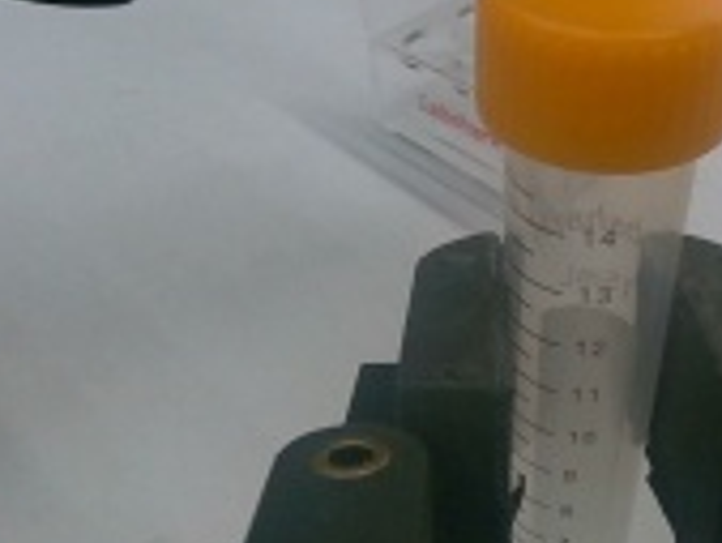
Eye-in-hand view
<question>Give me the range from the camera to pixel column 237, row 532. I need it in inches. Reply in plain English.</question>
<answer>The distance from the camera to pixel column 237, row 532 is 8.4 in.</answer>
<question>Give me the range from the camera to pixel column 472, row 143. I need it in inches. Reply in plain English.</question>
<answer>The distance from the camera to pixel column 472, row 143 is 11.5 in.</answer>
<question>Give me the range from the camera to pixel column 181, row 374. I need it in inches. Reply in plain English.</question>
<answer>The distance from the camera to pixel column 181, row 374 is 9.9 in.</answer>
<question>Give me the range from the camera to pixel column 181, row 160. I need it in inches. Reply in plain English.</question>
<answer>The distance from the camera to pixel column 181, row 160 is 12.8 in.</answer>
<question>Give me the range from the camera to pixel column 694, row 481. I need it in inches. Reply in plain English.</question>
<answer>The distance from the camera to pixel column 694, row 481 is 3.2 in.</answer>
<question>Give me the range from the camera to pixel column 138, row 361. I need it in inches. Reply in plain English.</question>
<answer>The distance from the camera to pixel column 138, row 361 is 10.2 in.</answer>
